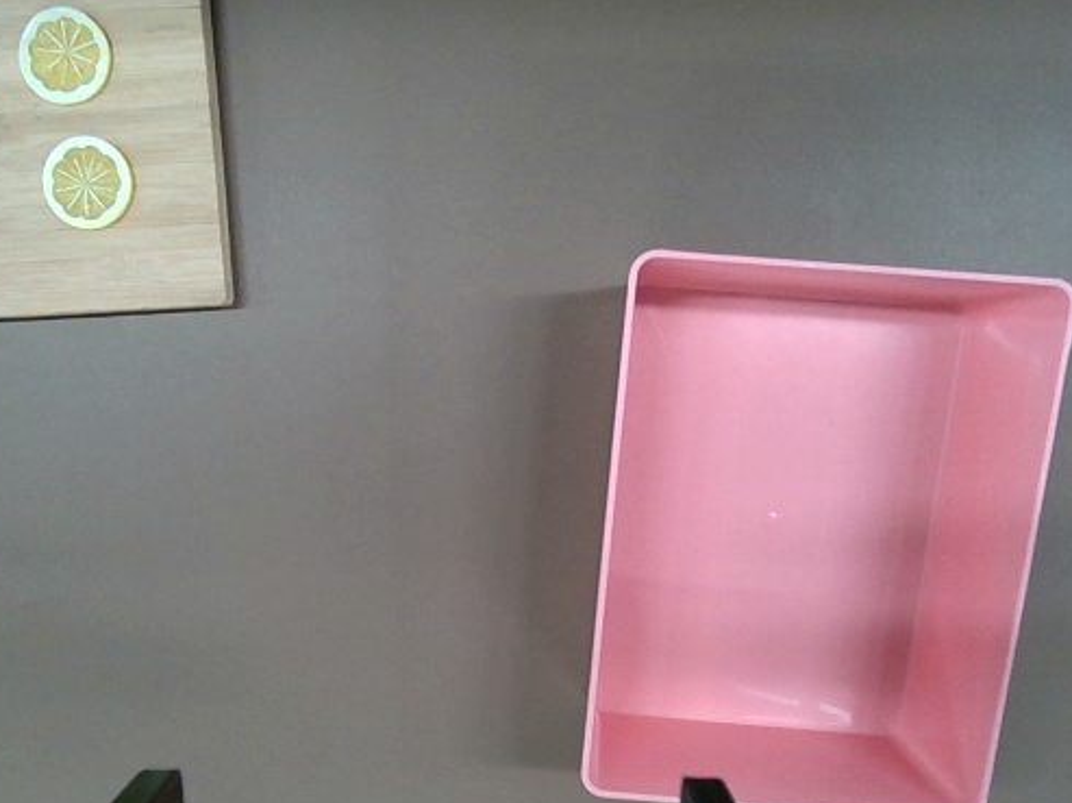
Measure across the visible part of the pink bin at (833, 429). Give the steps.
Actual span ~ 25.1 cm
Edge pixels: (608, 517), (1030, 557)
Span in pixels = sqrt((1030 - 608)**2 + (557 - 517)**2) = 424 px
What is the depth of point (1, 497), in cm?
60.4
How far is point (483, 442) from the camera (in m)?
0.58
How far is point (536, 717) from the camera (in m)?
0.61
